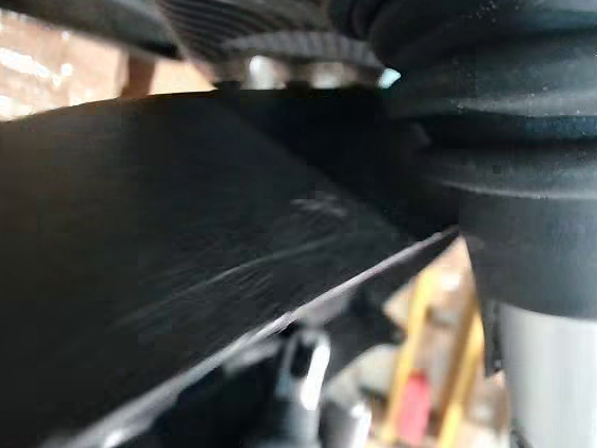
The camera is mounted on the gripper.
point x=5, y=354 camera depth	0.066 m
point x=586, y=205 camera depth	0.058 m
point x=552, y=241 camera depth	0.064 m
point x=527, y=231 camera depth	0.067 m
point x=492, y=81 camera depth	0.054 m
